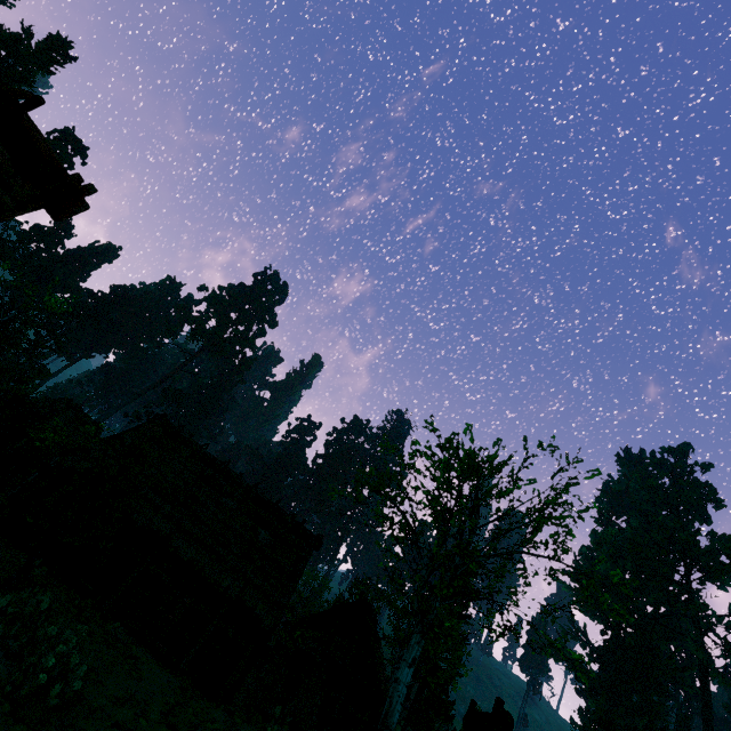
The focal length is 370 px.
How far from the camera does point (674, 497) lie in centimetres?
6391

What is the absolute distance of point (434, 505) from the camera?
55.6 feet

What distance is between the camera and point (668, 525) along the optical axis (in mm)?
62031

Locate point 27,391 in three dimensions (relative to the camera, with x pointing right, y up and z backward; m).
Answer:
(-25.89, -1.97, -28.03)

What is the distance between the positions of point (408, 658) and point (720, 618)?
203 feet

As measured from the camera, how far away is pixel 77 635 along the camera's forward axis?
12773mm

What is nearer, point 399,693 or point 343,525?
point 399,693

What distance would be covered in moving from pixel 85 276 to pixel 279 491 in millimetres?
57576

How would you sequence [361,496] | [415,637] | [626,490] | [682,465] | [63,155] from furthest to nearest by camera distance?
[626,490]
[682,465]
[63,155]
[361,496]
[415,637]

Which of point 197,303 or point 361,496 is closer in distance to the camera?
point 361,496

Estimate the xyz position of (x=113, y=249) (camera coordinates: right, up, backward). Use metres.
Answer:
(-50.56, 23.27, -73.38)

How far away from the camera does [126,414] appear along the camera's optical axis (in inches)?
2457

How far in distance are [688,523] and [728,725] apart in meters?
41.3

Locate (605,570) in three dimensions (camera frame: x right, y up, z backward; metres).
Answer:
(41.42, -35.32, -62.97)

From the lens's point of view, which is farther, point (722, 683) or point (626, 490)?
point (626, 490)

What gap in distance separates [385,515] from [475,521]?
4.88m

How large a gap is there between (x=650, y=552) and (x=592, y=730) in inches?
1297

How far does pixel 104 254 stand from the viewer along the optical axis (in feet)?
237

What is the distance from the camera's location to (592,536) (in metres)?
73.8

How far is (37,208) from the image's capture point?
6.63 meters

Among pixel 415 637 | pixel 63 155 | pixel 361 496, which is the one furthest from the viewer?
pixel 63 155

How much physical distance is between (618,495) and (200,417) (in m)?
89.3

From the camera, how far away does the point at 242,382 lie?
244 ft
